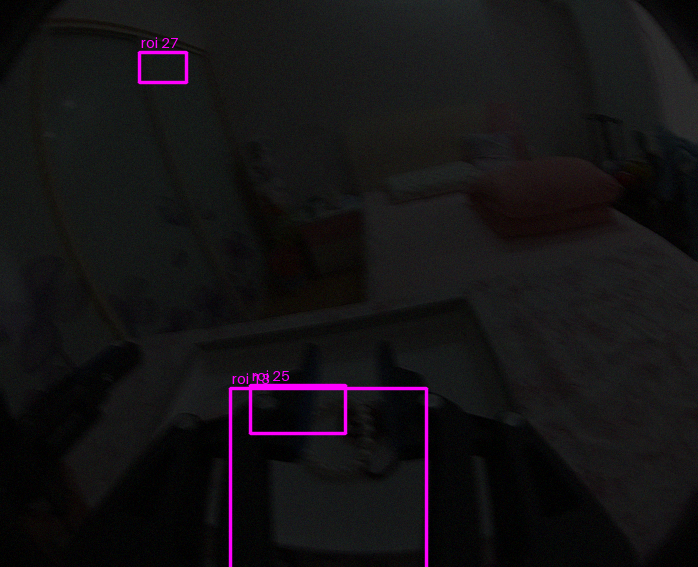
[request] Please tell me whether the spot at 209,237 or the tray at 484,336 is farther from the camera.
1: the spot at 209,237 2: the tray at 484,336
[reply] 1
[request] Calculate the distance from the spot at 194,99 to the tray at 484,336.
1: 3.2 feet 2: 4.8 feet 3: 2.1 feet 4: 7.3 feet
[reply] 4
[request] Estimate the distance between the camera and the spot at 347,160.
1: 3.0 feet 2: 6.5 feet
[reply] 2
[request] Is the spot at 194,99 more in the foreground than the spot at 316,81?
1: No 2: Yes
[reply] 2
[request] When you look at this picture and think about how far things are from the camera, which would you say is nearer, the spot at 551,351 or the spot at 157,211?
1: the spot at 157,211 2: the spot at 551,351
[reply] 2
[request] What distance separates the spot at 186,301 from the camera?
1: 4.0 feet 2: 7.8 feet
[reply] 1
